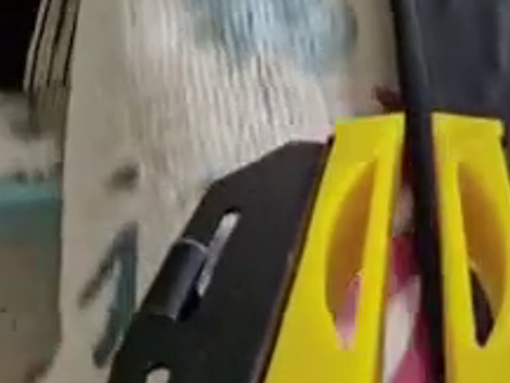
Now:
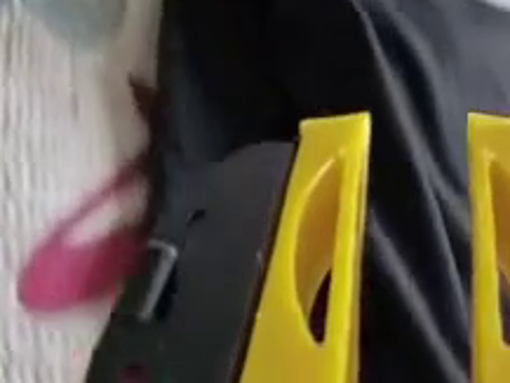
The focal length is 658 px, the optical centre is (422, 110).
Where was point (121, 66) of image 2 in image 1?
[364, 81]
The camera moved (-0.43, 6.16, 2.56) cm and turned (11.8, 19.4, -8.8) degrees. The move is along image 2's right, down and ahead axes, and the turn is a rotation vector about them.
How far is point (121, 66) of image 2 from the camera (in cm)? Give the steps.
In image 1: (364, 81)
Lens distortion: too large to triangulate
Depth ≈ 29.0 cm
